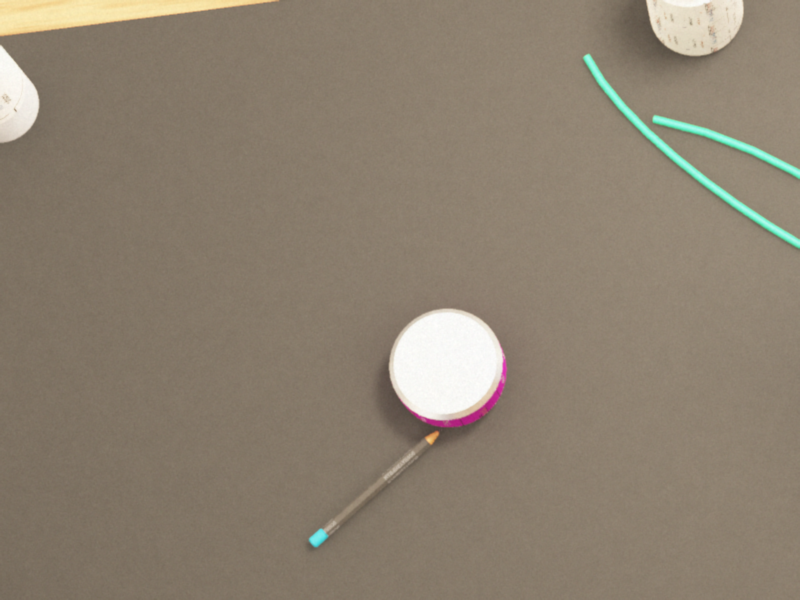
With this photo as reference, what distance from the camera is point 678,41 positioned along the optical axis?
2285 mm

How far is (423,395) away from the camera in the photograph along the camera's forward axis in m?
2.244

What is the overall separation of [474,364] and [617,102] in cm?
23.7

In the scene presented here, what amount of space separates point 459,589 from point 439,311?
8.18 inches

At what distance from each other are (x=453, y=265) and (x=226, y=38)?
0.263m

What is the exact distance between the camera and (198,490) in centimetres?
228.8

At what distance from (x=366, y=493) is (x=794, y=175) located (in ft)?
1.318

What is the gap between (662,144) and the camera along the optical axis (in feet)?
7.534

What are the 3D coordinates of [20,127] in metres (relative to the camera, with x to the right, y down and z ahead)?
(-0.298, -0.135, 2.368)

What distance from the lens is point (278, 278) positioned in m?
2.320

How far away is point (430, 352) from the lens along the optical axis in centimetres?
225.2

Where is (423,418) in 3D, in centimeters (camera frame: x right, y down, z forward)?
(1.8, 8.9, 225.6)

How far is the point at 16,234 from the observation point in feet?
7.745

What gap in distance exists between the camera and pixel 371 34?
7.739 feet
